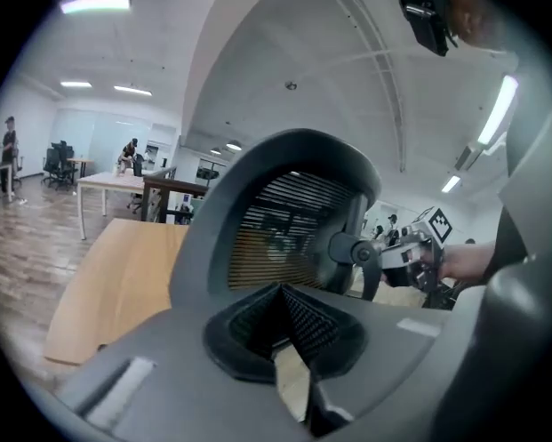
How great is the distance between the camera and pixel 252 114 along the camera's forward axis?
142.30 inches

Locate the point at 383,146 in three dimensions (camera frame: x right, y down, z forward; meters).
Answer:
(3.233, -2.248, 3.059)

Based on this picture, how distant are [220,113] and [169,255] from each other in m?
5.27

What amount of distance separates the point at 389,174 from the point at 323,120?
3341 millimetres

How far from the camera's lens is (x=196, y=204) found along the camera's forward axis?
7974 millimetres

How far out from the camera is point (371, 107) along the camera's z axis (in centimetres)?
194.6

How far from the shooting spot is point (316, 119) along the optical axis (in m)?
3.20

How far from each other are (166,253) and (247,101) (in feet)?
14.24

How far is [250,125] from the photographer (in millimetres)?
4393

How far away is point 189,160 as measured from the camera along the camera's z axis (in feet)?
20.25

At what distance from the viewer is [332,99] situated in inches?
87.58

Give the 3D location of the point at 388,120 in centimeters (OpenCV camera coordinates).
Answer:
(252.8, -227.5, 204.3)

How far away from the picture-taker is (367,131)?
2797mm

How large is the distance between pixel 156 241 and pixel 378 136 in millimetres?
4752

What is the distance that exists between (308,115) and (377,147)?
2.38 m

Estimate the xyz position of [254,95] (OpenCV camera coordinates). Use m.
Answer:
(-0.577, -3.280, 2.719)

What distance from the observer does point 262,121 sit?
394.9 centimetres
